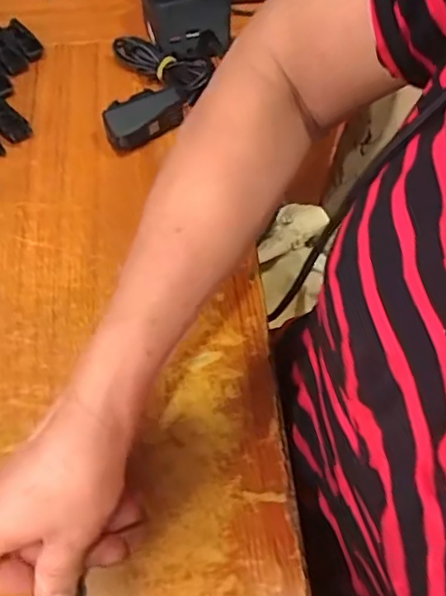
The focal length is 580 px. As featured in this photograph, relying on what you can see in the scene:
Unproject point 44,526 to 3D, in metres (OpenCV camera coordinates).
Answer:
(-0.090, 0.114, 0.293)

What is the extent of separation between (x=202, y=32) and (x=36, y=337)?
1.065 ft

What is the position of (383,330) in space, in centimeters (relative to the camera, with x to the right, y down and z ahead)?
(6.8, 1.4, 24.6)

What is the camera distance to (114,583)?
346 millimetres

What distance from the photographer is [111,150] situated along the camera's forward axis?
1.711ft

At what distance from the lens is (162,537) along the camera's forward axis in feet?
1.178

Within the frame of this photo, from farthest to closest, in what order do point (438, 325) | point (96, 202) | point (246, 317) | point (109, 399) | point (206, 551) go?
point (96, 202)
point (246, 317)
point (206, 551)
point (109, 399)
point (438, 325)

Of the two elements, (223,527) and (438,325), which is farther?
(223,527)

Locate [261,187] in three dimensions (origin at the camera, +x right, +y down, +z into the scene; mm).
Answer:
(22, -62, 332)

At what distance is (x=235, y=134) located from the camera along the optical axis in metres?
0.317

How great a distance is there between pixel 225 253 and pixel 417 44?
0.461 ft

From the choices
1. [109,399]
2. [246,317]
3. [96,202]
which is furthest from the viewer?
[96,202]

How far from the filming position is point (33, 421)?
1.294 feet

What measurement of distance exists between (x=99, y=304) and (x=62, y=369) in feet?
0.184

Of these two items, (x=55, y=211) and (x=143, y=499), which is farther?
(x=55, y=211)

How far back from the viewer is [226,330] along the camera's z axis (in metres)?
0.429

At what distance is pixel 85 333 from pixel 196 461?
0.409 feet

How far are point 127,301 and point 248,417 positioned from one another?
0.137 meters

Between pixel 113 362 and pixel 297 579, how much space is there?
17.3 centimetres

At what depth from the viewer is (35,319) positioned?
1.412 feet

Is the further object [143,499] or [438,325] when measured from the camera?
[143,499]

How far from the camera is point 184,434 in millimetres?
391

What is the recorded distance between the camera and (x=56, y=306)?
43.6 centimetres
